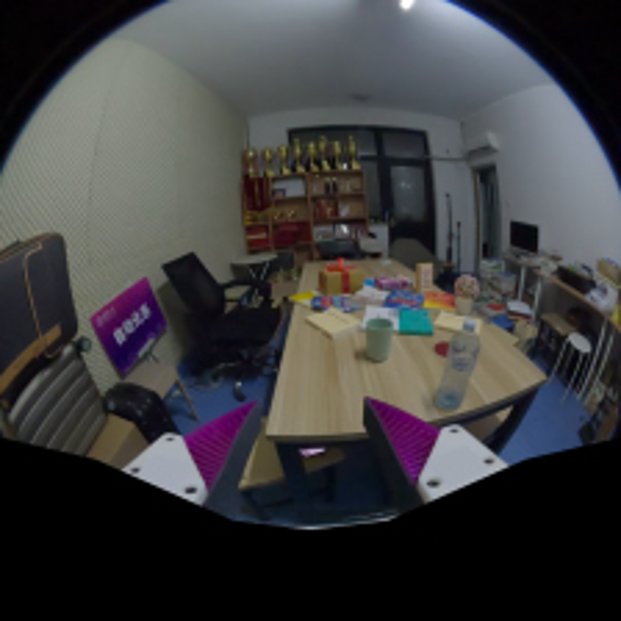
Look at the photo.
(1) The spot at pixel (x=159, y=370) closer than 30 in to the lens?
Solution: No
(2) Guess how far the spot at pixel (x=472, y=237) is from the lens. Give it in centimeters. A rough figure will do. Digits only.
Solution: 352
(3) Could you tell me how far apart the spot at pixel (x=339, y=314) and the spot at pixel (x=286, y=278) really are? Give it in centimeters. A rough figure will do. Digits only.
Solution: 234
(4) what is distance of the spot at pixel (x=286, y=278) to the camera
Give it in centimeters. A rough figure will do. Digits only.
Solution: 323
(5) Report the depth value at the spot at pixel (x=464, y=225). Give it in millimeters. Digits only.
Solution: 3467
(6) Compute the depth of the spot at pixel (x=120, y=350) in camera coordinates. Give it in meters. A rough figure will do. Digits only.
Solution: 1.08
